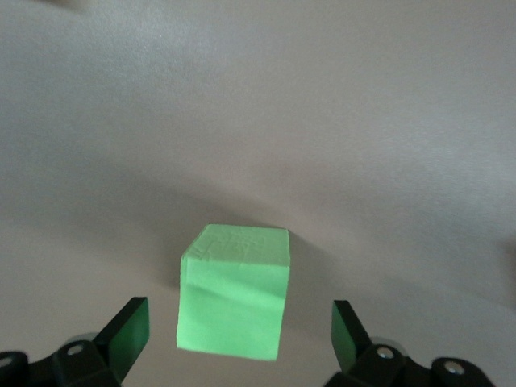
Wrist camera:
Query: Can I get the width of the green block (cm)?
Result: 5.5 centimeters
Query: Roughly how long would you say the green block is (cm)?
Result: 7.8 centimeters
